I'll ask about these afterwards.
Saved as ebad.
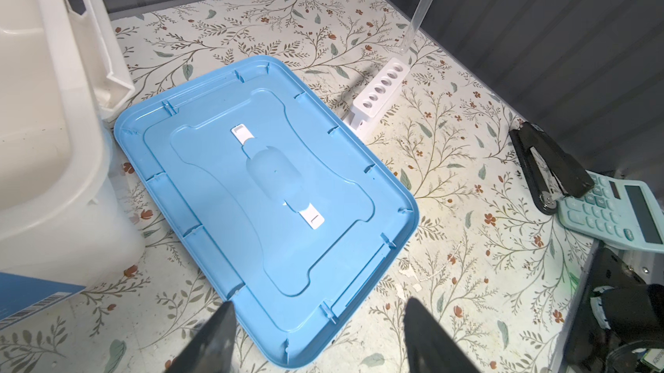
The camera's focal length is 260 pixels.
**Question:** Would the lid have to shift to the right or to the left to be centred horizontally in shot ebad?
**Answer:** right

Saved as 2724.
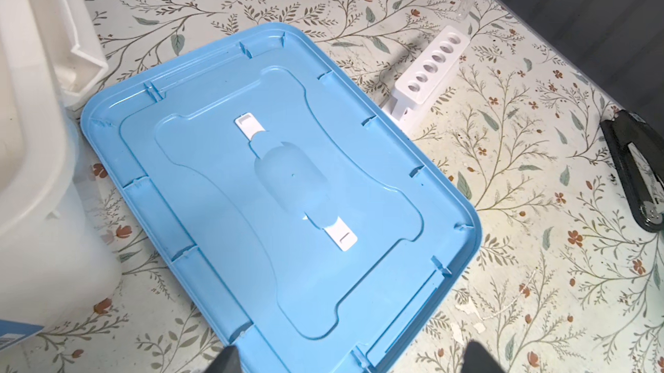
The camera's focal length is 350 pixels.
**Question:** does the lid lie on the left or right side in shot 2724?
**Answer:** left

